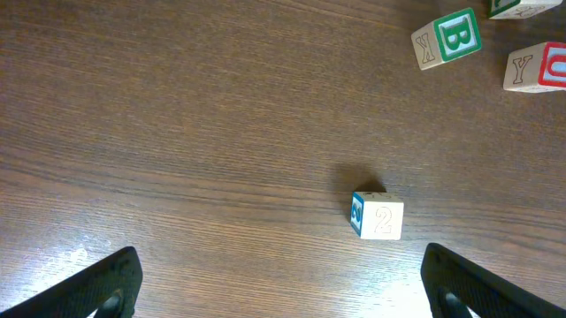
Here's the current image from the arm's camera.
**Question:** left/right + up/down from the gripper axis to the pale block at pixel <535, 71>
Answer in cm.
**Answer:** Move 18.4 cm right and 3.9 cm up.

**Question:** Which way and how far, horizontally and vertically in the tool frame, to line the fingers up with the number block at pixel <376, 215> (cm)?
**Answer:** Shift 6.9 cm right and 5.8 cm down.

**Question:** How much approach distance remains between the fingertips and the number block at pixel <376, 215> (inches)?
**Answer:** Roughly 4.0 in.

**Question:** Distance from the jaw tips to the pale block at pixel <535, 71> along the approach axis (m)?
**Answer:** 0.144 m along the approach axis.

